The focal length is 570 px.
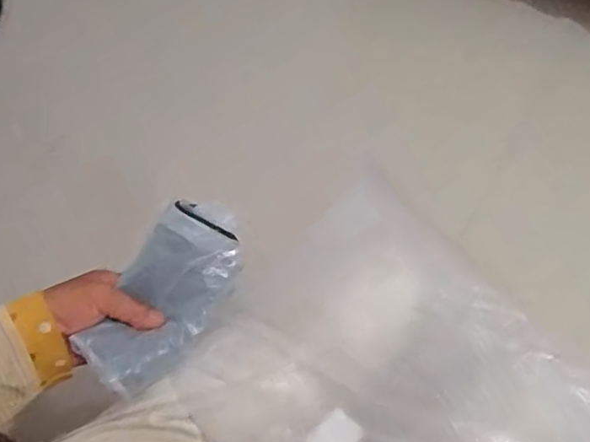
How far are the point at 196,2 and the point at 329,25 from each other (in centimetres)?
37.7

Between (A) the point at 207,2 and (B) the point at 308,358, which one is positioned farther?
(A) the point at 207,2

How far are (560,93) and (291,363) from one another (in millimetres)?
1164

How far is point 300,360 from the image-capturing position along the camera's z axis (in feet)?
1.50

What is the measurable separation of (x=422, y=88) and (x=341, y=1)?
0.34 metres

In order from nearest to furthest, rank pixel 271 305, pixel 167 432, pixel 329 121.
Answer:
pixel 167 432, pixel 271 305, pixel 329 121

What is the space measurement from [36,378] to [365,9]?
1359mm

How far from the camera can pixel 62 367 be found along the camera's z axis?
47.3 cm

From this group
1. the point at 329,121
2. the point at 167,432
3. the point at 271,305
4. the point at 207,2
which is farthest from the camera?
the point at 329,121

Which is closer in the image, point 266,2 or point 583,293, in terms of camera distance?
point 583,293

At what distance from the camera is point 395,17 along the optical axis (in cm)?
150.2

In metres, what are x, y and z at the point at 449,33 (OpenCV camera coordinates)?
(0.400, -0.484, 1.450)

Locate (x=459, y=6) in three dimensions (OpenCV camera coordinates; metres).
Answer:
(0.410, -0.534, 1.396)

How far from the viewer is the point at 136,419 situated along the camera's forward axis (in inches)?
17.45

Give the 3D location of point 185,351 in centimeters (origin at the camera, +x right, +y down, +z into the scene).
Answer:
(-8.9, 10.7, 46.8)

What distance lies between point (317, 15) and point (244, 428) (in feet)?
4.66

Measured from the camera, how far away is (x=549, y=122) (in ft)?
4.47

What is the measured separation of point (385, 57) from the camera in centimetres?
158.4

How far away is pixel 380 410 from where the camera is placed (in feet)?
1.44

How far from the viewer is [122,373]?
453mm

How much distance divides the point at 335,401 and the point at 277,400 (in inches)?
1.79

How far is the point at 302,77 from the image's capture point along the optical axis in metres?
1.74

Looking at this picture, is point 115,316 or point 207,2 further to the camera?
point 207,2
